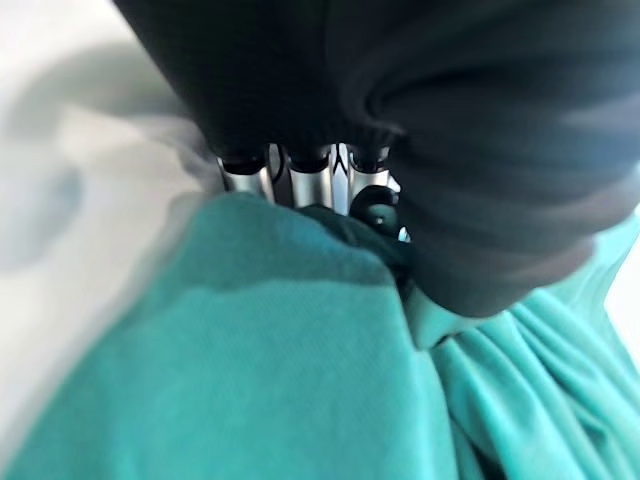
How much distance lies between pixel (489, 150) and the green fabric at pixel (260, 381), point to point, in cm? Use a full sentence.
The distance from pixel (489, 150) to the green fabric at pixel (260, 381) is 9.8 cm.
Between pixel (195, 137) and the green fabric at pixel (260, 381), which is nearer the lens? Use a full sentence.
Weighing the green fabric at pixel (260, 381) against pixel (195, 137) for camera distance, the nearer is the green fabric at pixel (260, 381).
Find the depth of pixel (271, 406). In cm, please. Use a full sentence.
Looking through the camera, pixel (271, 406) is about 10.3 cm away.
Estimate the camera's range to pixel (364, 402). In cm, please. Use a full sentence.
The picture puts pixel (364, 402) at a depth of 9.9 cm.
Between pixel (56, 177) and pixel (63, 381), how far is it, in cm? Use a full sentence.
distance from pixel (63, 381) to pixel (56, 177) is roughly 9.4 cm
